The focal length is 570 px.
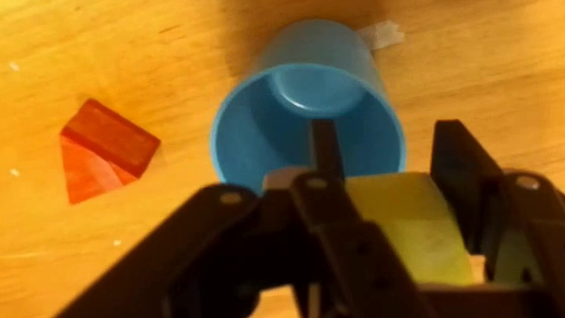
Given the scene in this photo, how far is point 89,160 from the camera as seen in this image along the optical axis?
1.036ft

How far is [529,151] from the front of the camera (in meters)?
0.312

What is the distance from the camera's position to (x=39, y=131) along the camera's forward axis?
349 mm

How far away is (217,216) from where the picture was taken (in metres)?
0.113

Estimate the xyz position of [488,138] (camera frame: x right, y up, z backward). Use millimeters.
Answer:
(113, 11, -311)

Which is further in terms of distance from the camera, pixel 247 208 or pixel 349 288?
pixel 247 208

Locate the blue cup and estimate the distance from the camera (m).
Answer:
[320,46], 0.245 m

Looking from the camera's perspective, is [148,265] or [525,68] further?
[525,68]

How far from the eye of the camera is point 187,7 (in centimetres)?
29.5

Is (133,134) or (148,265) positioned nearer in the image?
(148,265)

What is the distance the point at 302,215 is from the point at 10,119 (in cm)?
28.8

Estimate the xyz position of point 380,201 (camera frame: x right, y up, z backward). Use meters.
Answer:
(0.026, -0.011, -0.153)

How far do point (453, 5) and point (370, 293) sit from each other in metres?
0.225

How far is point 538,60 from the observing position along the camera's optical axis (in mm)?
285

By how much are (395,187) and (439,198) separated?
0.012m

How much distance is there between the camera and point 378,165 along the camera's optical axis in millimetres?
240

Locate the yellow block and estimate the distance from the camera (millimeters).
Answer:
(413,230), 144 millimeters

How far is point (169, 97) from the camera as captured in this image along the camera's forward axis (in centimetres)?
32.5
